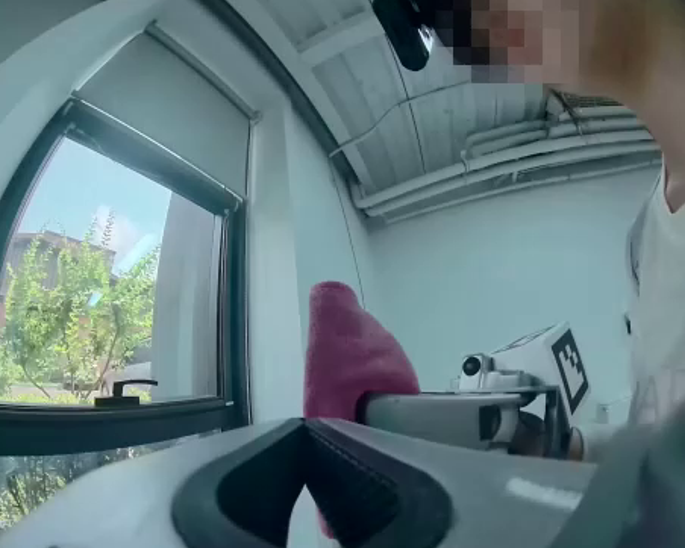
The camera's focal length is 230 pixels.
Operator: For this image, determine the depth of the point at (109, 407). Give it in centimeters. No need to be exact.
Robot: 31 centimeters.
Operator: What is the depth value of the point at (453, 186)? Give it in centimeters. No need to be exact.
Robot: 195 centimeters.
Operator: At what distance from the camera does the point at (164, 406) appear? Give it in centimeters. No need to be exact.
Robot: 44 centimeters.
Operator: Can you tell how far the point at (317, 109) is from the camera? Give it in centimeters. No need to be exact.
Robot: 135 centimeters.
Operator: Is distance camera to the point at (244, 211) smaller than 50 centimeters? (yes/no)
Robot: No.
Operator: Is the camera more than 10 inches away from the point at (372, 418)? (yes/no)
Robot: No.
